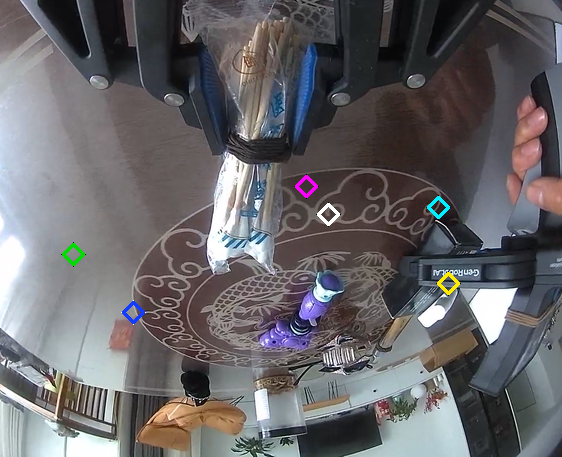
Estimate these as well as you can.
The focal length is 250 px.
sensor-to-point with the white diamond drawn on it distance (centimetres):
17.5
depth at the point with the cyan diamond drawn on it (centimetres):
19.2
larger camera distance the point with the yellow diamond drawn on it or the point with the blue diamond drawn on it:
point with the blue diamond drawn on it
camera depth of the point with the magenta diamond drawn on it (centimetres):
15.7
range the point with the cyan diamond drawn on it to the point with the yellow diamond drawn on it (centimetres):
6.8
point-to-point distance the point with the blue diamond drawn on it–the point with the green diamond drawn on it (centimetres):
9.3
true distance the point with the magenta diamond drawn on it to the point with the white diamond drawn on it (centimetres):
3.0
